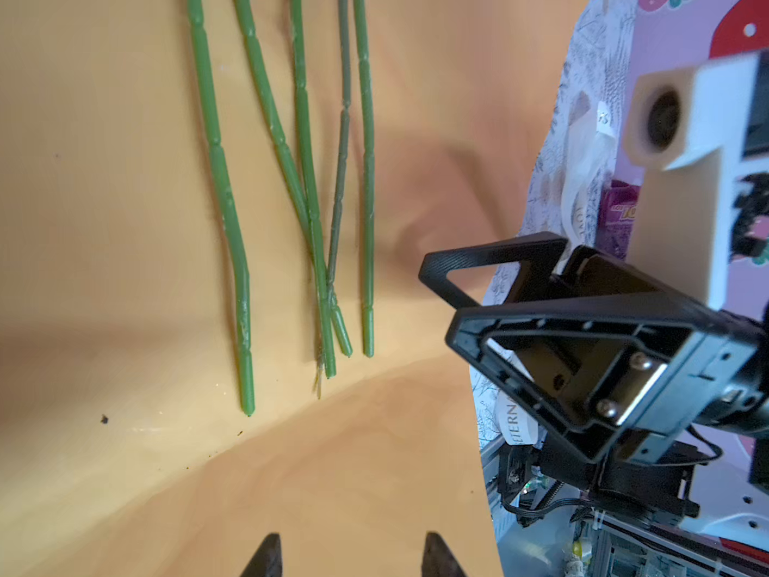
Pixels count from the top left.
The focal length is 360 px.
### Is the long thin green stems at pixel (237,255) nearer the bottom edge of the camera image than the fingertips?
No.

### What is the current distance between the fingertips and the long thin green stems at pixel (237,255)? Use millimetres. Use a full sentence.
The gap from the gripper tips to the long thin green stems at pixel (237,255) is around 111 mm.

